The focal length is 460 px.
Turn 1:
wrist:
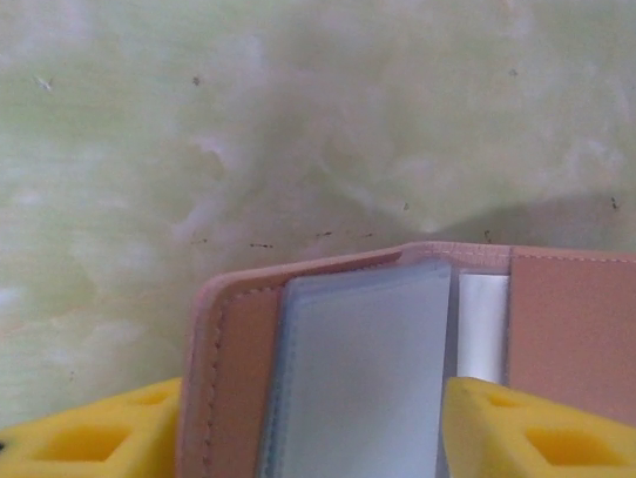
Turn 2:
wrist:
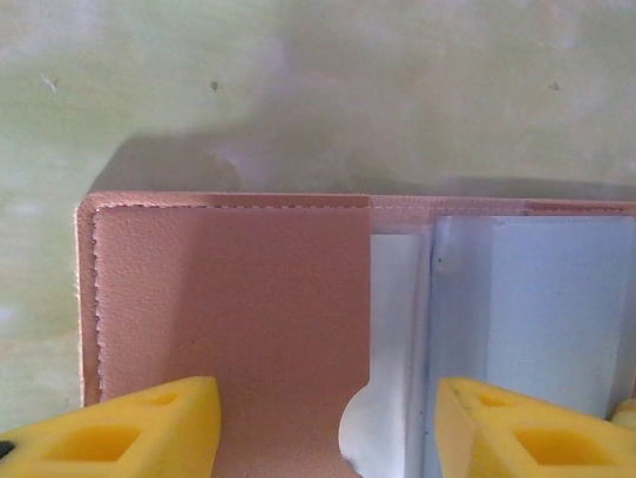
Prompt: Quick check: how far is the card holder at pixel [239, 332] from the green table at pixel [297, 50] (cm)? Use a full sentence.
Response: The segment joining the card holder at pixel [239, 332] and the green table at pixel [297, 50] has a length of 6.1 cm.

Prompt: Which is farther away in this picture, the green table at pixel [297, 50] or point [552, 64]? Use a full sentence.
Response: Seen from the camera, of the green table at pixel [297, 50] and point [552, 64] the further one is point [552, 64].

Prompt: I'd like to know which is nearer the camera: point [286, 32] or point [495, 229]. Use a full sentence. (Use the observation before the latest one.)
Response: In the comparison between point [286, 32] and point [495, 229], the closer to the camera is point [286, 32].

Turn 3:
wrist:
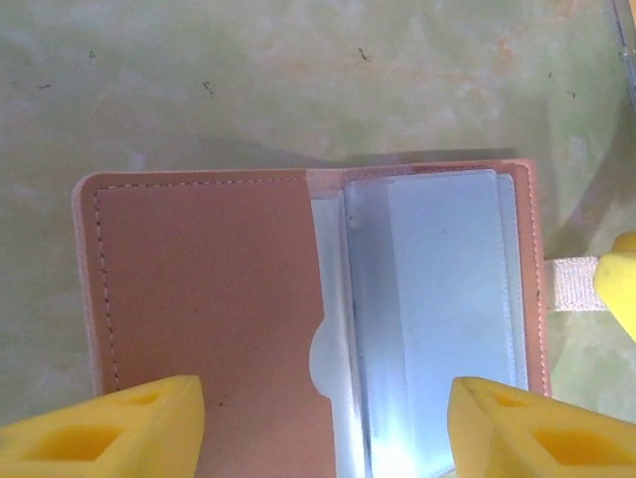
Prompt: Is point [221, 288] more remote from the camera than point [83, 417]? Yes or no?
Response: yes

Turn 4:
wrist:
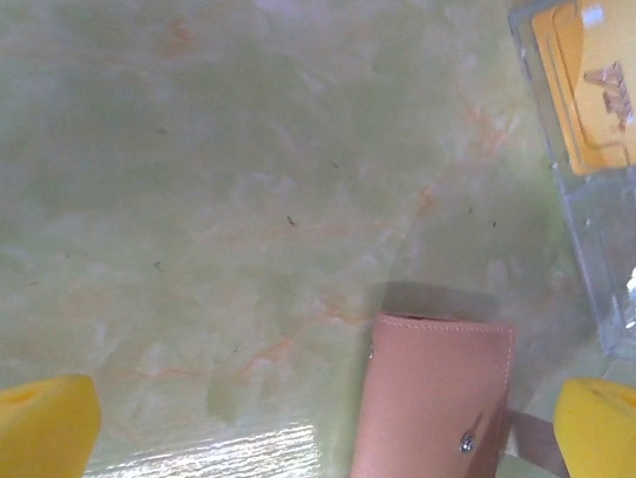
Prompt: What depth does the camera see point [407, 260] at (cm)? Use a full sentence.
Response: Point [407, 260] sits 20.8 cm from the camera.

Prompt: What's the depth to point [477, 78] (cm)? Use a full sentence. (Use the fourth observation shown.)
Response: The distance from the camera to point [477, 78] is 22.1 cm.

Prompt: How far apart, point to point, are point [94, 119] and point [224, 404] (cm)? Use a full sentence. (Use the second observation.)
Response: A string stretched from point [94, 119] to point [224, 404] would measure 6.2 cm.

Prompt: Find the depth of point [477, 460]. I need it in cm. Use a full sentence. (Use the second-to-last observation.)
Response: The estimated depth of point [477, 460] from the camera is 7.9 cm.

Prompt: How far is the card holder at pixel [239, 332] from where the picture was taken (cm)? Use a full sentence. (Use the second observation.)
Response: The range from the camera to the card holder at pixel [239, 332] is 9.4 cm.

